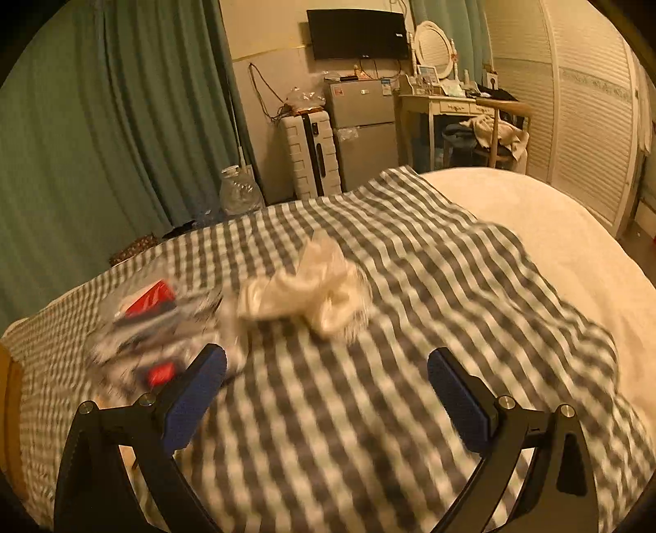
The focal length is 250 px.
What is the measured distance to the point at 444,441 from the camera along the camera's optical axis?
0.113m

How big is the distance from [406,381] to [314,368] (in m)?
0.060

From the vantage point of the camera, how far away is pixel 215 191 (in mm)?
1728

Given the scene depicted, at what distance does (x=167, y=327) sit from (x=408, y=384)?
6.03 inches

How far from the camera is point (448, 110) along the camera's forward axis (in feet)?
4.061

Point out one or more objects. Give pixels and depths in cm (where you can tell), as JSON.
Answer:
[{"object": "dressing table", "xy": [447, 103], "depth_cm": 120.8}, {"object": "suitcase", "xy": [308, 148], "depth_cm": 131.1}, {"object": "small fridge", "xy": [363, 131], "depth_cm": 131.7}, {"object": "bare white bed", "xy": [574, 254]}, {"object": "crumpled white bag", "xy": [308, 291], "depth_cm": 15.2}]

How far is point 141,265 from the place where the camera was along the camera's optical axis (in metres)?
0.275

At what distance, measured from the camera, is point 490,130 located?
0.995 metres

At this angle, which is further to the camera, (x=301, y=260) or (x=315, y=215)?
(x=315, y=215)

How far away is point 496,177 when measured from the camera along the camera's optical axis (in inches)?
13.18

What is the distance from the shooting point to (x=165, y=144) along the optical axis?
4.495 feet

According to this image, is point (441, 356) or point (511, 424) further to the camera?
point (441, 356)

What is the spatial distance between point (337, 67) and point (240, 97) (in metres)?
0.690

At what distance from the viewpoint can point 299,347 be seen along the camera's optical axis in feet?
0.548

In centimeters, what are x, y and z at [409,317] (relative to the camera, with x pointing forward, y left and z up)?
(18.0, -6.1, -3.2)

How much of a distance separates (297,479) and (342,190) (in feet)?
5.243

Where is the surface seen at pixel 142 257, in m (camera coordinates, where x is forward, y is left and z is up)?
(0.284, 0.261, 0.023)

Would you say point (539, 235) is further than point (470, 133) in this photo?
No
